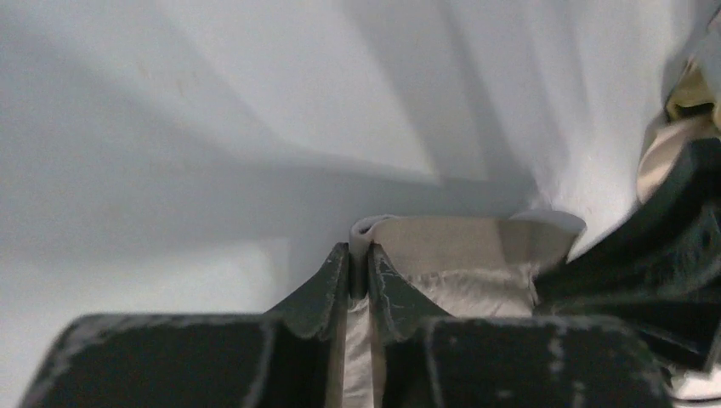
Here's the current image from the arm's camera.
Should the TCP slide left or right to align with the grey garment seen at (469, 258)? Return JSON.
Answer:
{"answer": "right"}
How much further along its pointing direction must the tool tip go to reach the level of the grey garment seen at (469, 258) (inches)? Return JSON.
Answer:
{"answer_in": 1.0}
